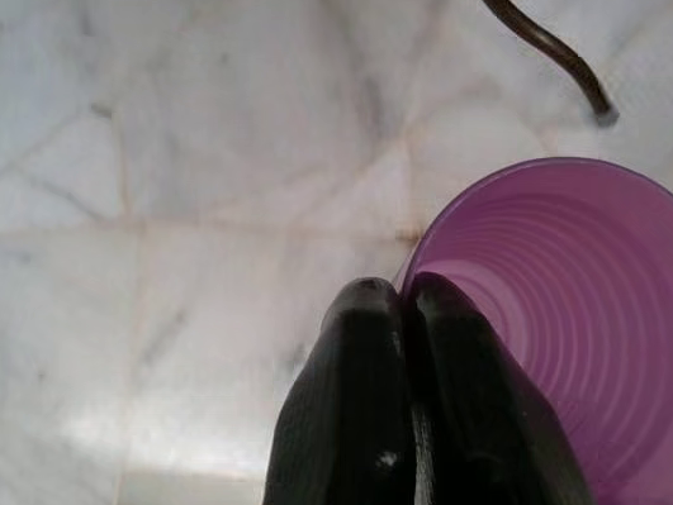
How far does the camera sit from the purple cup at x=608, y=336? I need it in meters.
0.131 meters
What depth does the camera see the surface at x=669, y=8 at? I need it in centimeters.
77.0 centimeters
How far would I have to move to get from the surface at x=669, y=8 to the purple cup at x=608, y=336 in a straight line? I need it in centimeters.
87.4 centimeters
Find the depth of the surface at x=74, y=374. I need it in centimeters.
65.5 centimeters
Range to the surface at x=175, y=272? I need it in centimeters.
66.9 centimeters
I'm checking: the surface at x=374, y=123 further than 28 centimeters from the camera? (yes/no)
yes
